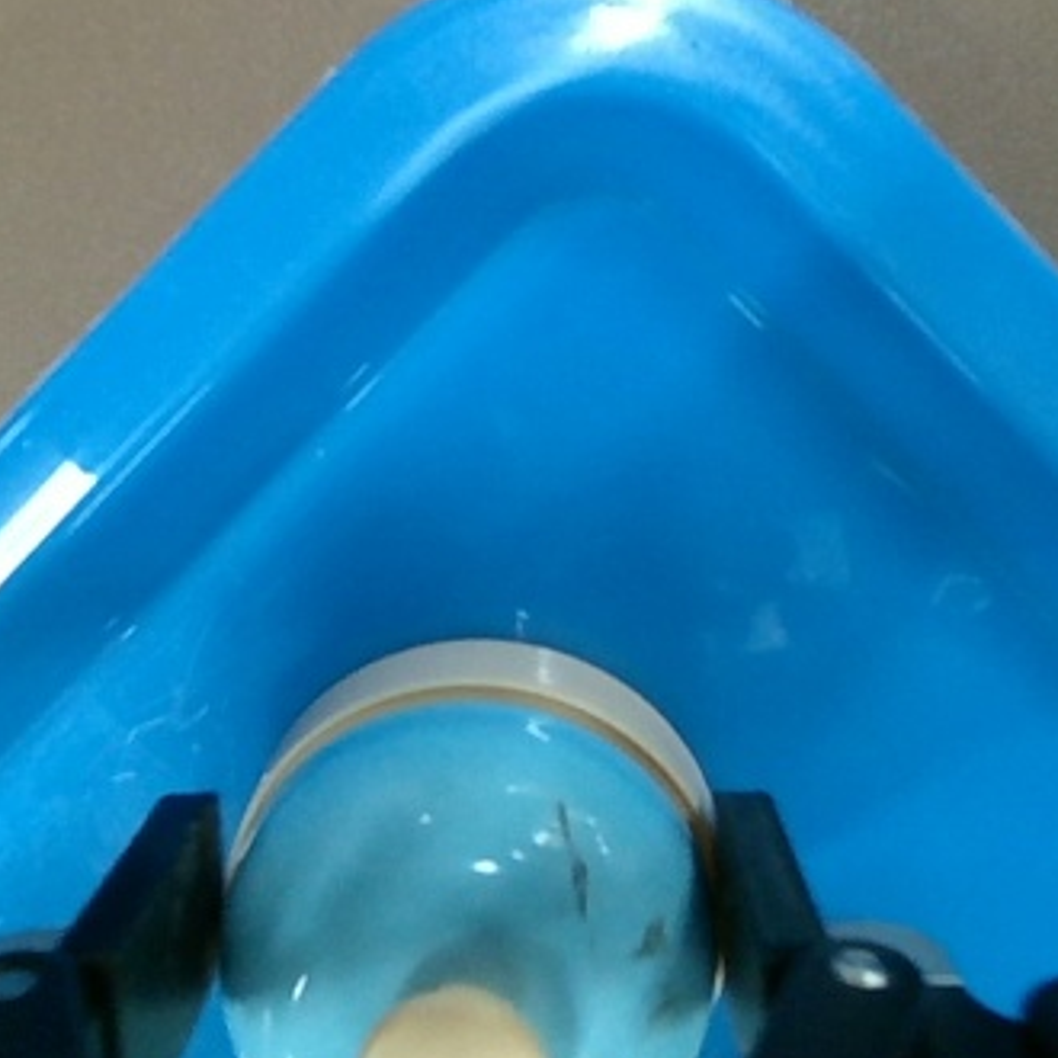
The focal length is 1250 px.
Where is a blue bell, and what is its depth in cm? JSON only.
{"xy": [476, 787], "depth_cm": 13.2}
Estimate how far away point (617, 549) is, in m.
0.16
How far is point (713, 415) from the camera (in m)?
0.16
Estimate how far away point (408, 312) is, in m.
0.15
